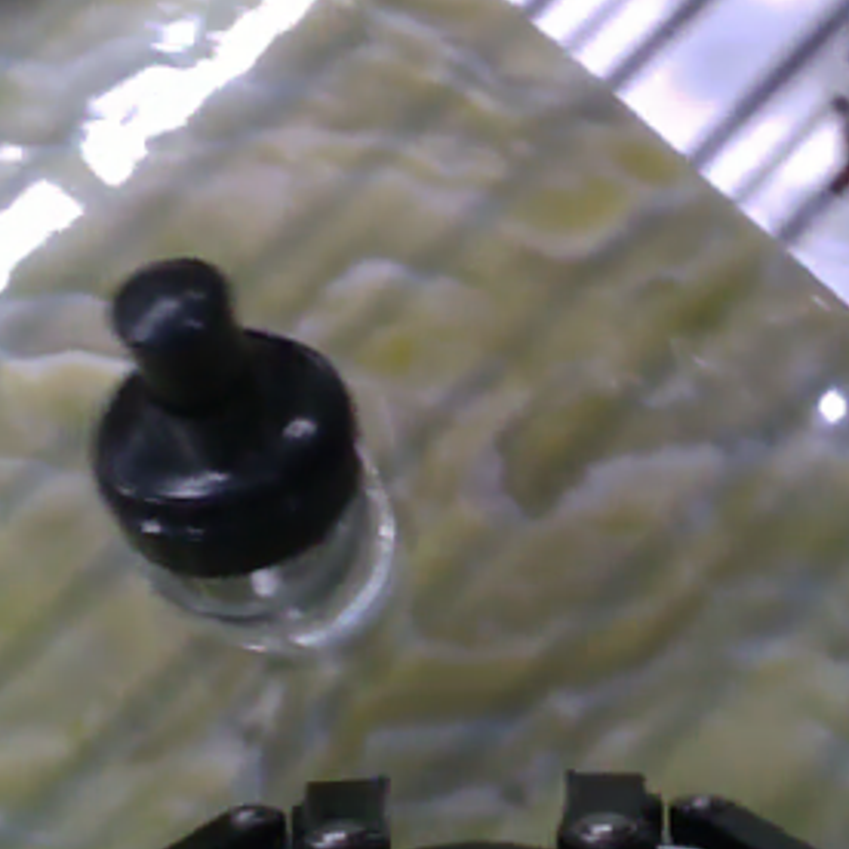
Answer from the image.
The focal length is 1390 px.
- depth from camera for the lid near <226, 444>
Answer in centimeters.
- 31.9 centimeters
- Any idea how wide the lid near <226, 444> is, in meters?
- 0.059 meters
